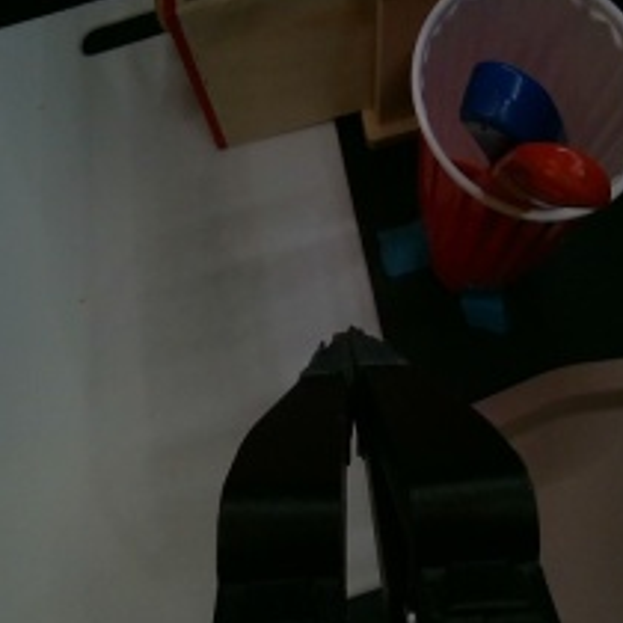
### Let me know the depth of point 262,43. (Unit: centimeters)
29.7

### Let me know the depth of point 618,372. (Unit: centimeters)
26.5

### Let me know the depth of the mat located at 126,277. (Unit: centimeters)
34.2

